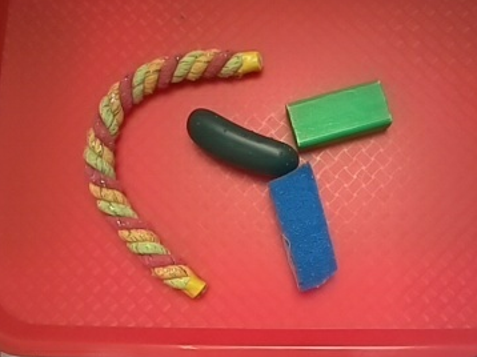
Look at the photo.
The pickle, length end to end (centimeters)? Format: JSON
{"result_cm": 7.0}
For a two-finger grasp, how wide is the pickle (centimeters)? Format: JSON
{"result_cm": 2.4}
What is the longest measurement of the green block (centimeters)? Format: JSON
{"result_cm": 6.0}
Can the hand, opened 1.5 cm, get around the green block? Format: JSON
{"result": false}
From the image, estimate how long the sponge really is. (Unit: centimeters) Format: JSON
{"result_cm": 6.9}
